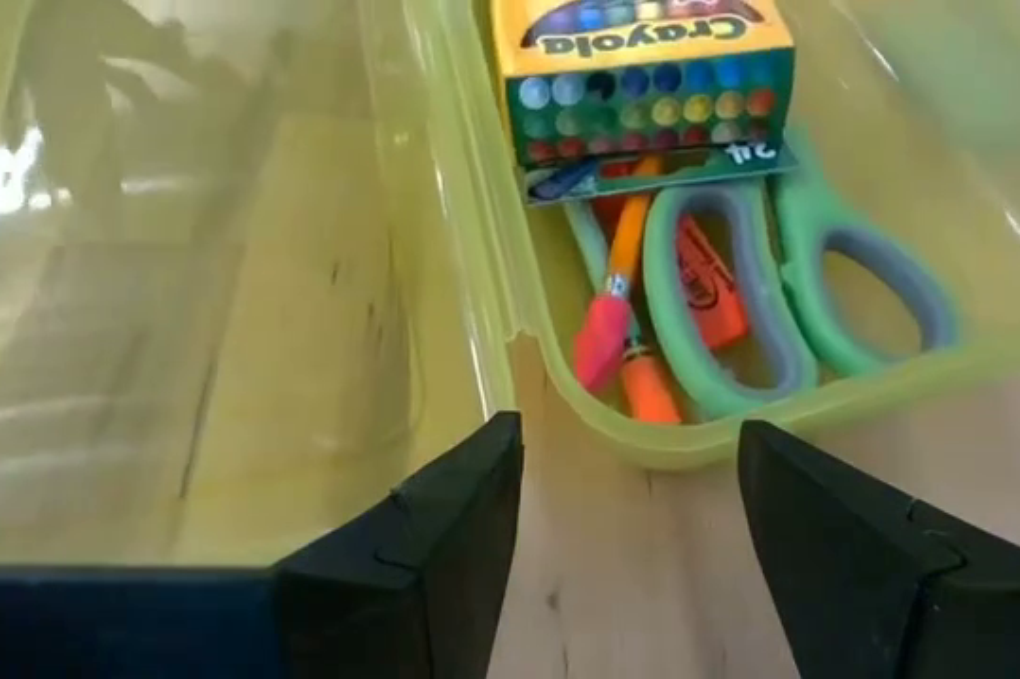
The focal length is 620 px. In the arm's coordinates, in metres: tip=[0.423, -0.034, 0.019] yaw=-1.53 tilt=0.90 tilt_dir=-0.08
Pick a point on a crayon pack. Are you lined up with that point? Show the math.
Crayon pack: at (642, 78)
Going straight down, the gripper lands at: (609, 504)
Error right in the picture: about 0.003 m
Error up in the picture: about 0.092 m
Picture right, in the arm's axes = (cos(yaw), sin(yaw)) = (cos(-1.53), sin(-1.53)) = (0.041, -0.999)
Picture up, in the arm's axes = (-sin(yaw), cos(yaw)) = (0.999, 0.041)
Move = error right * picture right + error up * picture up = 0.003 * (0.041, -0.999) + 0.092 * (0.999, 0.041) = (0.092, 0.001) m
Target = tip + move = (0.423, -0.034) + (0.092, 0.001) = (0.515, -0.033) m
Distance to move = sqrt(0.092^2 + 0.001^2) = 0.092 m
Lined up (within 0.02 m)? 0.092 >= 0.02, so no
